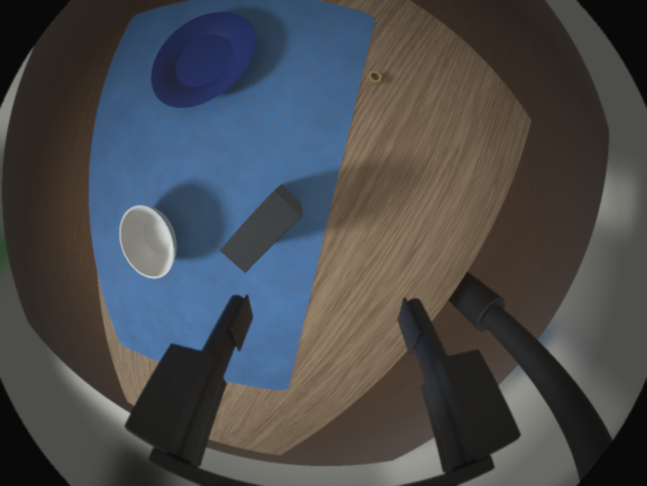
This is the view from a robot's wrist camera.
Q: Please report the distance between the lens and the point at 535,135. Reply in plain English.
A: The point at 535,135 has a depth from the camera of 41.7 inches.
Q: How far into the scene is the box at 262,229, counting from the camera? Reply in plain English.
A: Relative to the camera, the box at 262,229 sits at a depth of 7.5 inches.
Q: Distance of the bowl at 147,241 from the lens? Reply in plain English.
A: The distance between the camera and the bowl at 147,241 comes out to 9.6 inches.
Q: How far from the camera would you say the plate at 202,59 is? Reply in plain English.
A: The plate at 202,59 sits 6.9 inches from the camera.
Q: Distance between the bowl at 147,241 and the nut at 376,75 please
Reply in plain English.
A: In the real scene, the bowl at 147,241 and the nut at 376,75 are separated by 15.0 inches, point to point.
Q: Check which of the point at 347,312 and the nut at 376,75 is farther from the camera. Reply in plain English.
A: Of the point at 347,312 and the nut at 376,75, the more remote from the camera is the point at 347,312.
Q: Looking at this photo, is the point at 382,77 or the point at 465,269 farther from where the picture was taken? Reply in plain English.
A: Ranking the point at 382,77 and the point at 465,269 by depth, the farther comes out as the point at 465,269.
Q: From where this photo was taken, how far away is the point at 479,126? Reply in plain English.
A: The point at 479,126 sits 9.5 inches from the camera.
